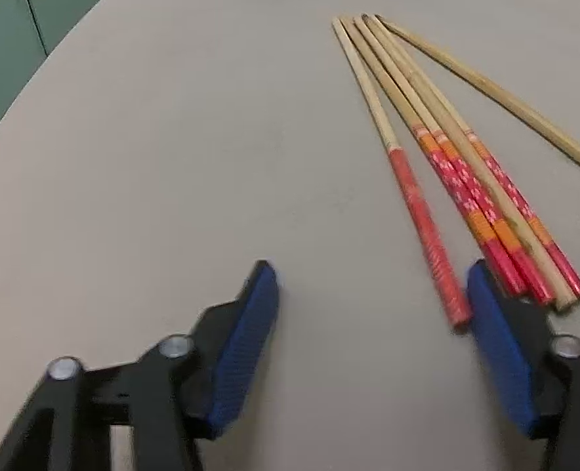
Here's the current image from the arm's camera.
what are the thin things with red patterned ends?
They look like wooden chopsticks.
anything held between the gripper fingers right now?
No, nothing held
When you look at this picture and think about how far things are from the camera, which would you say is nearer, the painted chopsticks at column 455, row 168 or the point at column 474, row 45?
the painted chopsticks at column 455, row 168
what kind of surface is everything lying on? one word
Table
